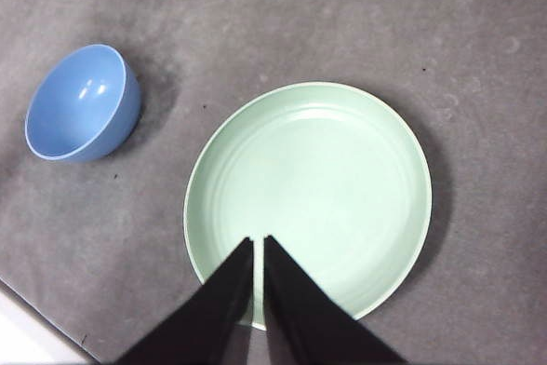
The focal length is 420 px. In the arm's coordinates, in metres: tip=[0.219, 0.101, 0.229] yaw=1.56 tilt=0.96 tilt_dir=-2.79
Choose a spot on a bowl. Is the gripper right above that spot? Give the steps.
Bowl: at (83, 103)
Spot straight below the gripper: (394, 326)
Error right in the picture ≈ -0.313 m
Error up in the picture ≈ 0.252 m
Picture right, in the arm's axes = (cos(yaw), sin(yaw)) = (cos(1.56), sin(1.56)) = (0.011, 1.000)
Picture up, in the arm's axes = (-sin(yaw), cos(yaw)) = (-1.000, 0.011)
Move = error right · picture right + error up · picture up = -0.313 · (0.011, 1.000) + 0.252 · (-1.000, 0.011) = (-0.255, -0.310) m
New position = tip + move = (0.219, 0.101) + (-0.255, -0.310) = (-0.036, -0.209) m
Distance to move = √((-0.255)² + (-0.310)²) = 0.401 m
Lined up (within 0.02 m)? 0.401 ≥ 0.02, so no
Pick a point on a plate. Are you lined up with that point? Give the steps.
Plate: at (310, 197)
Spot straight below the gripper: (394, 326)
Error right in the picture ≈ -0.050 m
Error up in the picture ≈ 0.097 m
Picture right, in the arm's axes = (cos(yaw), sin(yaw)) = (cos(1.56), sin(1.56)) = (0.011, 1.000)
Picture up, in the arm's axes = (-sin(yaw), cos(yaw)) = (-1.000, 0.011)
Move = error right · picture right + error up · picture up = -0.050 · (0.011, 1.000) + 0.097 · (-1.000, 0.011) = (-0.098, -0.049) m
New position = tip + move = (0.219, 0.101) + (-0.098, -0.049) = (0.121, 0.052) m
Distance to move = √((-0.098)² + (-0.049)²) = 0.110 m
Lined up (within 0.02 m)? 0.110 ≥ 0.02, so no
